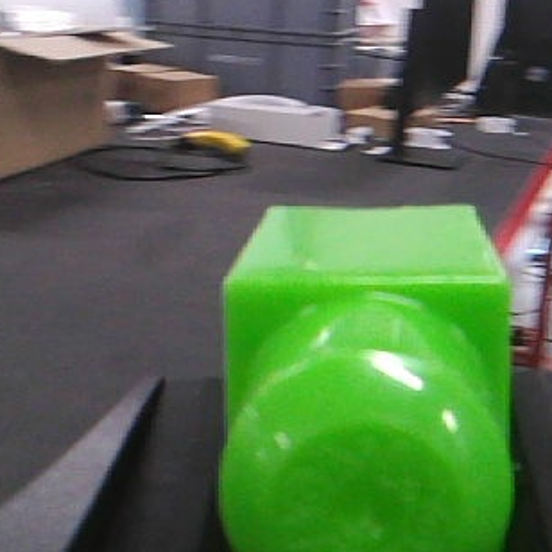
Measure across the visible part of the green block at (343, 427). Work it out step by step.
Physical span ≈ 3.0 cm
Opposite edges: (224, 427), (509, 427)
Span in the image = 509 - 224 = 285 px
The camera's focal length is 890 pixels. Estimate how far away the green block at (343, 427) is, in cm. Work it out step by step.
Depth = focal length * physical span / span in the image = 890 * 3.0 / 285 = 9.4 cm
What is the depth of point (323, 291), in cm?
9.9
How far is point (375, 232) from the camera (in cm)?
11.6
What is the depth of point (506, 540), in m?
0.093
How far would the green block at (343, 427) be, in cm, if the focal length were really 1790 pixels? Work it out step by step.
Depth = focal length * physical span / span in the image = 1790 * 3.0 / 285 = 18.8 cm
